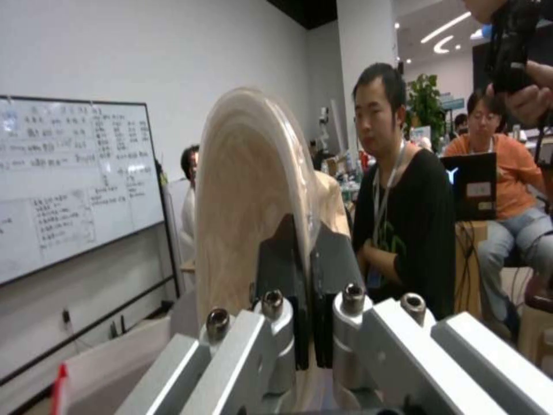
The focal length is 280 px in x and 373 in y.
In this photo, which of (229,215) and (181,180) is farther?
(181,180)

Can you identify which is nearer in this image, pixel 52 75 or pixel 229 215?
pixel 229 215

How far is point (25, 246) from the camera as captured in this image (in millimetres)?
1818

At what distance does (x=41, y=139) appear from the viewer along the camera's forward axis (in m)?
1.914

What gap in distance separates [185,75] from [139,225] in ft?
4.617

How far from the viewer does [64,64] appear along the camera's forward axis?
2.131m

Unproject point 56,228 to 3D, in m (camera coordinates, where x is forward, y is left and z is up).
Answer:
(1.979, 1.544, -0.086)

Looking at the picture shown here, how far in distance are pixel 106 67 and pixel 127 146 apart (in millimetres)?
527

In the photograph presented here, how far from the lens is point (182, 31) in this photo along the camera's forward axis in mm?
3142

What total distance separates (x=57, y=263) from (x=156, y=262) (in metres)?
1.062

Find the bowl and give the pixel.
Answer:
(248, 190)

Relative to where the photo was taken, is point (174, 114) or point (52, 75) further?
point (174, 114)

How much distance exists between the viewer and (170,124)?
2.973m

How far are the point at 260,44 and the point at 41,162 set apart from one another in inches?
135.30

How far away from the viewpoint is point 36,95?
197.9 centimetres

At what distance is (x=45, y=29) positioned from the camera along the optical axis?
6.659 feet

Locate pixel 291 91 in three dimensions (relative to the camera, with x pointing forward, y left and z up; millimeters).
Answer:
(5415, -334, 1746)

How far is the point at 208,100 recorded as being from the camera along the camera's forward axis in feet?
11.377
